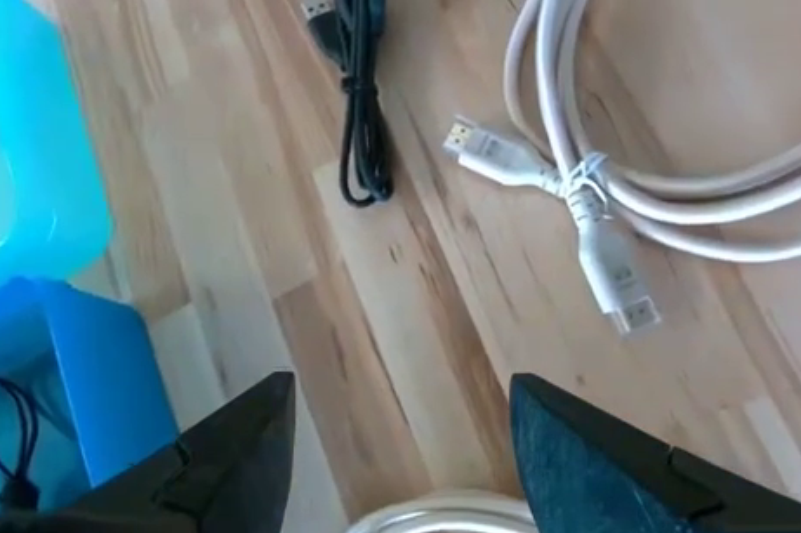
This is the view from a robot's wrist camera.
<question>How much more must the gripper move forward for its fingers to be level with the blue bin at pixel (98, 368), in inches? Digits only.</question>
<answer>5.5</answer>
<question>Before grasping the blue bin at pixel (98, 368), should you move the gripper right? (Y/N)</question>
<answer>N</answer>
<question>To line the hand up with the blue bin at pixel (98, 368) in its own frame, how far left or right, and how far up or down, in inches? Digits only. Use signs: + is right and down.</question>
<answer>(-5.2, 2.3)</answer>
